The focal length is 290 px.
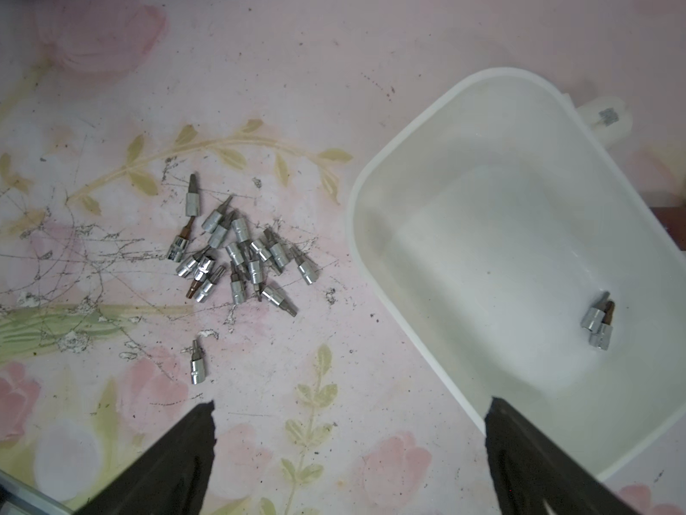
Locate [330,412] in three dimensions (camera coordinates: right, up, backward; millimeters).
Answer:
(-10, -125, -254)

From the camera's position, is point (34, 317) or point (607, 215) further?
point (34, 317)

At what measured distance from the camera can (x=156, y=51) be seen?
0.798 feet

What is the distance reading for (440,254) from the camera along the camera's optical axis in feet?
0.80

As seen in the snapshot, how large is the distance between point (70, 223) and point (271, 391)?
0.22m

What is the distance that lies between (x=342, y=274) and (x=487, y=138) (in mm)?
159

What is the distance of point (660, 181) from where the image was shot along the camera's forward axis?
0.24m

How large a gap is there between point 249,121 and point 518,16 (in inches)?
9.51

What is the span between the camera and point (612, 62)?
23.6 centimetres

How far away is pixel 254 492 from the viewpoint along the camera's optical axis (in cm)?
25.9

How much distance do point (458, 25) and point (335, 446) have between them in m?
0.35

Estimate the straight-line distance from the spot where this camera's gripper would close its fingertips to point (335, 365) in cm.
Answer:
16.1

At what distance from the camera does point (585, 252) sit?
23.4 cm

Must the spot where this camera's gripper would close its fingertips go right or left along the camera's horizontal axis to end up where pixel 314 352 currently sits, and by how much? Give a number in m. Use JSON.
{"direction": "left", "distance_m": 0.027}

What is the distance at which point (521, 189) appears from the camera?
237mm

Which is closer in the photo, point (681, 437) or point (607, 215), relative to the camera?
point (607, 215)

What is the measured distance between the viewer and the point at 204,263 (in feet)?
0.79

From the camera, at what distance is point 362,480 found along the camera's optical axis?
0.26m

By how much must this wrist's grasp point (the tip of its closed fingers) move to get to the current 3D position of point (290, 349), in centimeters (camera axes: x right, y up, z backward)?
(-4.8, -2.6, -15.7)

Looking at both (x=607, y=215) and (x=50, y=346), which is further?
(x=50, y=346)

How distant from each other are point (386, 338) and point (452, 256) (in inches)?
3.41

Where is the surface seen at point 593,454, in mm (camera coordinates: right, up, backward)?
(169, -124, -194)

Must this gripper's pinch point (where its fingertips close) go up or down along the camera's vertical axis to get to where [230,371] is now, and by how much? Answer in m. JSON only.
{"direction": "down", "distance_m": 0.043}

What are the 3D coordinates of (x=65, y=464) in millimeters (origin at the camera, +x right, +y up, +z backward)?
(-243, -169, -260)

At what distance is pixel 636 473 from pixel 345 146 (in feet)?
1.20
